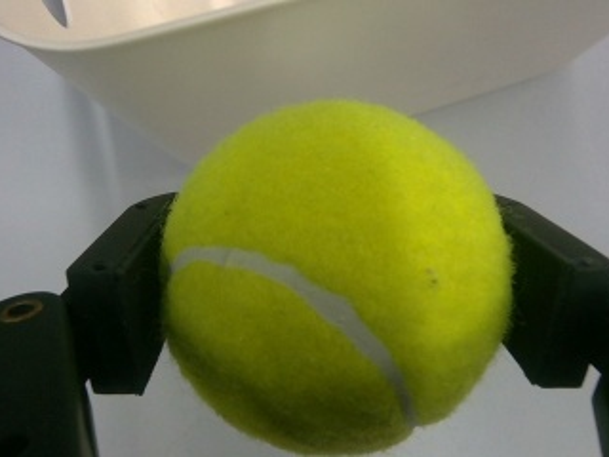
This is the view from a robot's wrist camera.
How far is the spot at (174, 124) beyond the yellow-green tennis ball @ (332, 277) as seen from the camera? (Unit: metres) -> Roughly 0.090 metres
does the spot at (427, 200) sit closer to the lens than the spot at (23, 149) does
(Y/N) -> Y
distance from camera to the spot at (400, 290)? (Unit: metres) -> Roughly 0.064 metres
The spot at (56, 92) is how far from the camera? (Unit: metres) -> Roughly 0.244 metres
the depth at the spot at (198, 88)? (Unit: metres) -> Roughly 0.130 metres
